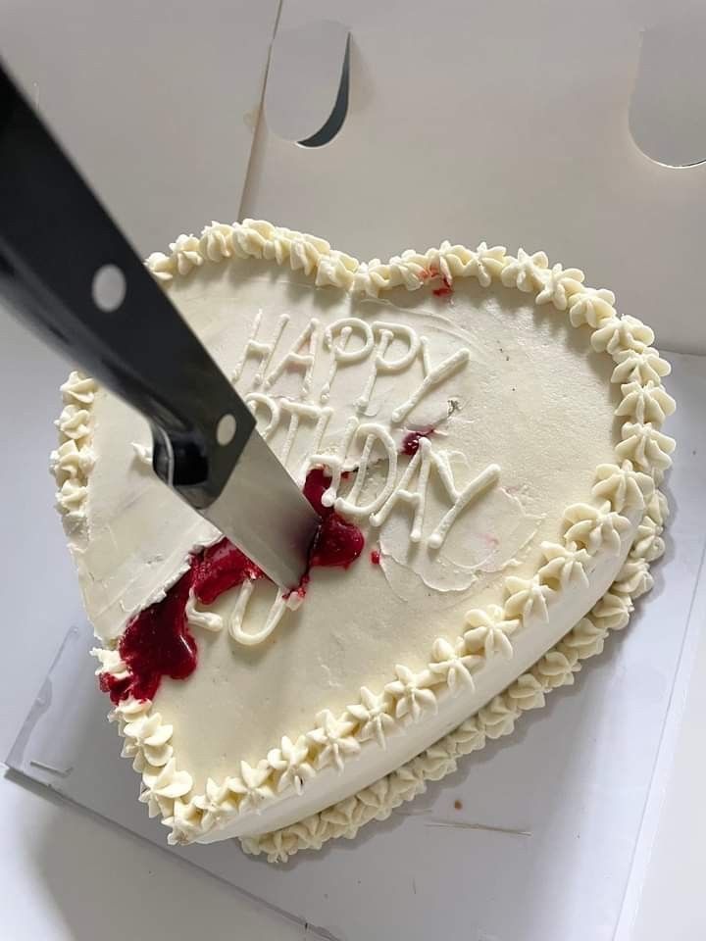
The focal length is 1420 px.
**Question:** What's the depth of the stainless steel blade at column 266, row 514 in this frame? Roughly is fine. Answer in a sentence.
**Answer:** Along the camera's viewing axis, the stainless steel blade at column 266, row 514 is 372 millimetres out.

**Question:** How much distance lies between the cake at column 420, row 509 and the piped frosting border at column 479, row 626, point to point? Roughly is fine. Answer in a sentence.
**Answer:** The distance from the cake at column 420, row 509 to the piped frosting border at column 479, row 626 is 37 millimetres.

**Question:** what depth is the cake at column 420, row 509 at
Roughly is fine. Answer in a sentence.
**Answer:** Relative to the camera, the cake at column 420, row 509 sits at a depth of 397 millimetres.

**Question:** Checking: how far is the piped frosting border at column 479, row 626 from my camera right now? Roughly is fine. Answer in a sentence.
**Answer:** In camera coordinates, the piped frosting border at column 479, row 626 has a depth of 385 millimetres.

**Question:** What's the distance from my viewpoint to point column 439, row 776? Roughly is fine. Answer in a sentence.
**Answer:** The camera sees point column 439, row 776 at a depth of 435 millimetres.

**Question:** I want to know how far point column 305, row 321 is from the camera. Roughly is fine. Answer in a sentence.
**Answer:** Point column 305, row 321 appears at a camera distance of 439 millimetres.

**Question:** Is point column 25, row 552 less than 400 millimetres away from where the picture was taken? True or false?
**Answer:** false

